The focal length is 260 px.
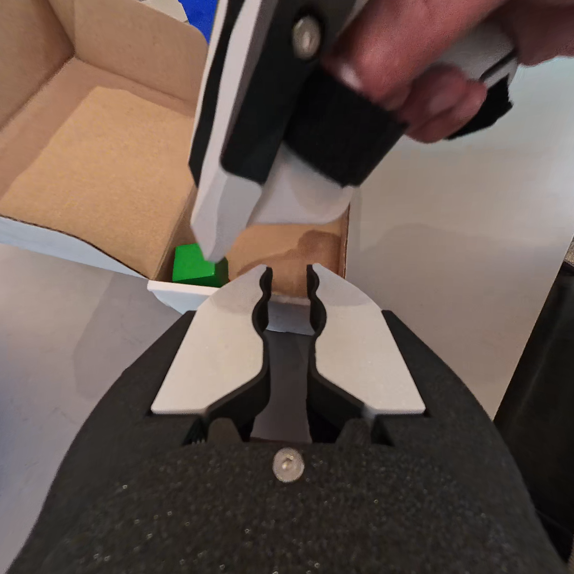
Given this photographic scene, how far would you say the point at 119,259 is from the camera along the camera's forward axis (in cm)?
14.4

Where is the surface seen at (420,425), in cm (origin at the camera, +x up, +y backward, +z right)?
(-3.2, -5.8, 3.1)

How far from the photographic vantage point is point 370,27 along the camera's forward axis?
60mm

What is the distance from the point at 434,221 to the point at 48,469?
30.8 centimetres

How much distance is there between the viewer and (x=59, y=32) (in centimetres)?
16.8

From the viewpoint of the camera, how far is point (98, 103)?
0.568 ft

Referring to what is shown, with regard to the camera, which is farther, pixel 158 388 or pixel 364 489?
pixel 158 388

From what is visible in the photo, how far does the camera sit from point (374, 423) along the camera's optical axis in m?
0.062

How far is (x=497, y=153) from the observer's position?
224 millimetres

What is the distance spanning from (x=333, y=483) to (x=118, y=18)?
0.258 meters

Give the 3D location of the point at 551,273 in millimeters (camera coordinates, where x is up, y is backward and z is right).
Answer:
(9, -170, 181)

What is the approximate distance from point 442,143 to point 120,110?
267mm

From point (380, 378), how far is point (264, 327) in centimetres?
5.1

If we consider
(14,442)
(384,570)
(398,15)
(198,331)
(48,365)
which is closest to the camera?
(384,570)

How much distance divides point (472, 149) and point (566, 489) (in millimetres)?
277

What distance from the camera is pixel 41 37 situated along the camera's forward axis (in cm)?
16.0

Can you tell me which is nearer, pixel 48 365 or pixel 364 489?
pixel 364 489

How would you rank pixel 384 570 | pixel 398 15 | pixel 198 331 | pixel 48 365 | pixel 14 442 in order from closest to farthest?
pixel 384 570 → pixel 398 15 → pixel 198 331 → pixel 14 442 → pixel 48 365

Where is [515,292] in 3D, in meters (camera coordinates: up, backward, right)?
(-0.004, -0.168, 0.153)

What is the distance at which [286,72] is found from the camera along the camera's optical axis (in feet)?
0.186

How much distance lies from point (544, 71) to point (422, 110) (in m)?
0.324

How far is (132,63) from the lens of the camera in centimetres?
17.9

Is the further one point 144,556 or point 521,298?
point 521,298
